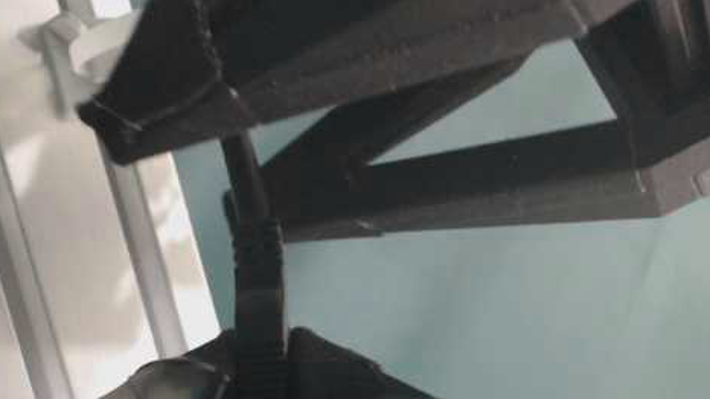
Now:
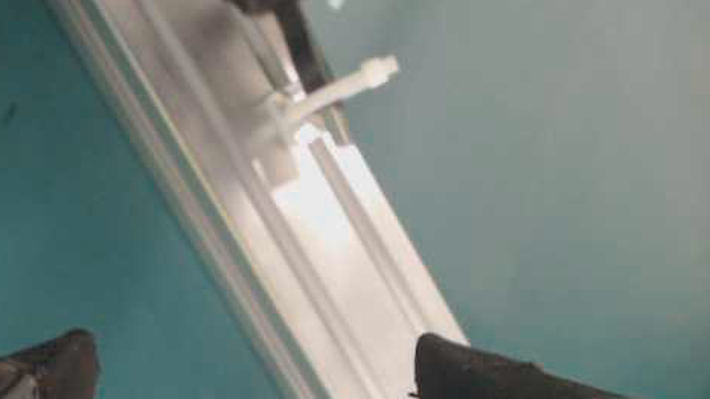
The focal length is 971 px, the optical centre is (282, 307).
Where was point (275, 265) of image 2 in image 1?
out of view
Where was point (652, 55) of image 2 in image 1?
out of view
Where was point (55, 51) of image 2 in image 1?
out of view
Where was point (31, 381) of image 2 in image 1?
on the gripper
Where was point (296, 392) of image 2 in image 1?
out of view
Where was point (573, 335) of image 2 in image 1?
out of view
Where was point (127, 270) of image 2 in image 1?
out of view
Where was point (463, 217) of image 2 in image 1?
out of view
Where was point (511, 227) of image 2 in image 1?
out of view
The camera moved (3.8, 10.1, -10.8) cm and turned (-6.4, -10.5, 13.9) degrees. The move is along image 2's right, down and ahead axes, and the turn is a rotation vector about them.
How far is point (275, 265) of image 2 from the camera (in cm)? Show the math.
In image 1: out of view, so can't triangulate
Depth ≈ 31.1 cm
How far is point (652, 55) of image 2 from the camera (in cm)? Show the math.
In image 1: out of view, so can't triangulate
Depth ≈ 46.2 cm
